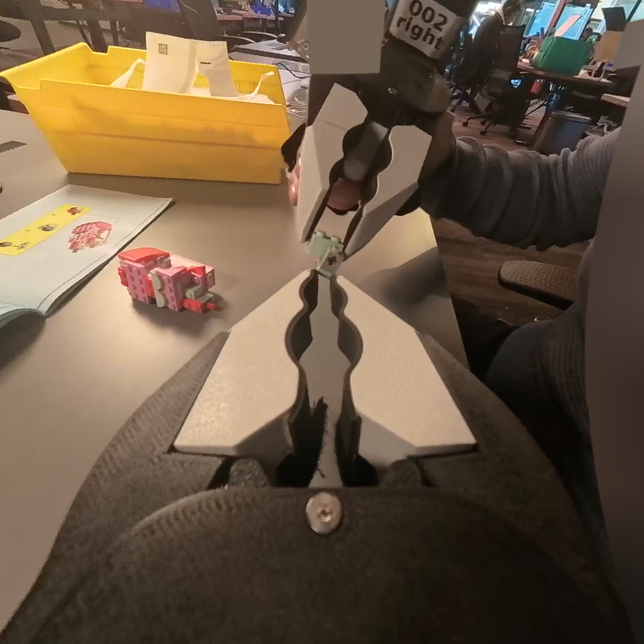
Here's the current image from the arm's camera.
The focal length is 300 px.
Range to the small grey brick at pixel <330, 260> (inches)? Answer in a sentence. Measured from the camera, the small grey brick at pixel <330, 260> is 5.7 in away.
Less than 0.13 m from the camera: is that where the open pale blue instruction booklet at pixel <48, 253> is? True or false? false
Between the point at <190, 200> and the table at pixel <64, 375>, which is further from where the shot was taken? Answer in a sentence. From the camera's viewpoint, the farther of the table at pixel <64, 375> and the point at <190, 200> is the point at <190, 200>.
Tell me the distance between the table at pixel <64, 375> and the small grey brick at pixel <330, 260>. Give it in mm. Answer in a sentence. Between the table at pixel <64, 375> and the small grey brick at pixel <330, 260>, the distance is 181 mm.
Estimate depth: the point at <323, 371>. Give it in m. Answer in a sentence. The camera sees the point at <323, 371> at a depth of 0.216 m.
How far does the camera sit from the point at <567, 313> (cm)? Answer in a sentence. The point at <567, 313> appears at a camera distance of 26.4 cm.
